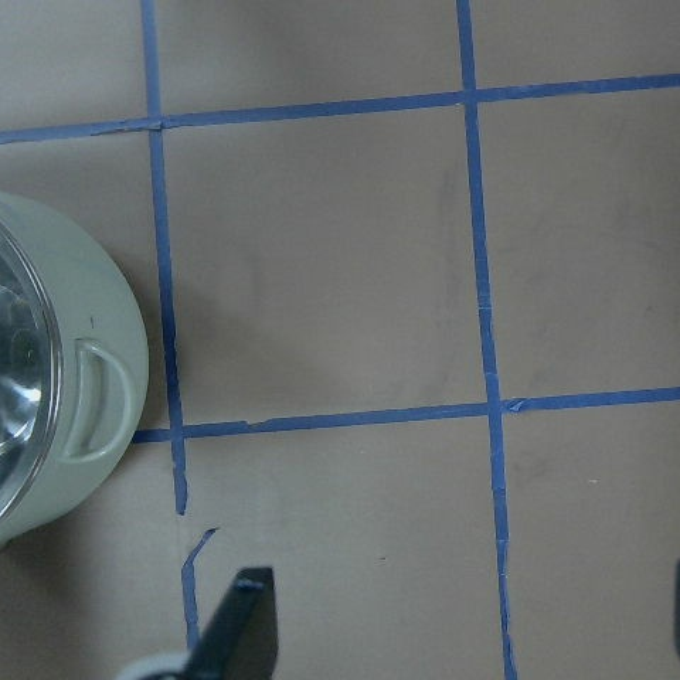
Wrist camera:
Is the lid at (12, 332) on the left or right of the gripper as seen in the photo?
left
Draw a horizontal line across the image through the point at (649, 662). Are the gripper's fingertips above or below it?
above
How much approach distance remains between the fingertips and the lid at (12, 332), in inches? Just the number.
11.3
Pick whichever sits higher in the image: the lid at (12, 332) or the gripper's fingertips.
the lid at (12, 332)
